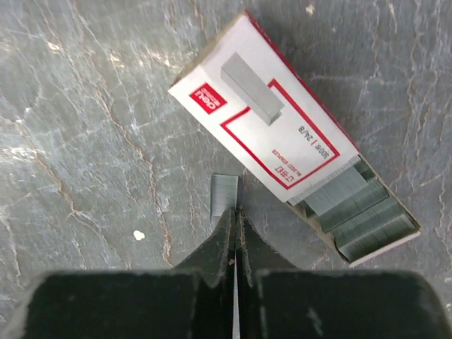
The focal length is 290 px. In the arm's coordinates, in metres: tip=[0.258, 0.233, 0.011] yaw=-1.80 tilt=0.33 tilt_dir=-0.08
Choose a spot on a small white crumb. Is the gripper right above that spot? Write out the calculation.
Small white crumb: pixel (139, 235)
Going straight down, the gripper lands at: (234, 213)
Gap right in the picture ≈ -0.054 m
Gap up in the picture ≈ -0.019 m
Picture right, in the arm's axes = (cos(yaw), sin(yaw)) = (cos(-1.80), sin(-1.80)) = (-0.227, -0.974)
Picture up, in the arm's axes = (-sin(yaw), cos(yaw)) = (0.974, -0.227)
Move = gap right * picture right + gap up * picture up = -0.054 * (-0.227, -0.974) + (-0.019) * (0.974, -0.227) = (-0.006, 0.057) m
New position = tip + move = (0.258, 0.233) + (-0.006, 0.057) = (0.252, 0.290) m
Distance to move = sqrt((-0.006)^2 + 0.057^2) = 0.057 m
Lined up (within 0.02 m)? 0.057 >= 0.02, so no
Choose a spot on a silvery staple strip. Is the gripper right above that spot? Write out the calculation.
Silvery staple strip: pixel (237, 74)
Going straight down, the gripper lands at: (234, 213)
Gap right in the picture ≈ 0.002 m
Gap up in the picture ≈ 0.073 m
Picture right, in the arm's axes = (cos(yaw), sin(yaw)) = (cos(-1.80), sin(-1.80)) = (-0.227, -0.974)
Picture up, in the arm's axes = (-sin(yaw), cos(yaw)) = (0.974, -0.227)
Move = gap right * picture right + gap up * picture up = 0.002 * (-0.227, -0.974) + 0.073 * (0.974, -0.227) = (0.071, -0.019) m
New position = tip + move = (0.258, 0.233) + (0.071, -0.019) = (0.329, 0.214) m
Distance to move = sqrt(0.071^2 + (-0.019)^2) = 0.073 m
Lined up (within 0.02 m)? 0.073 >= 0.02, so no
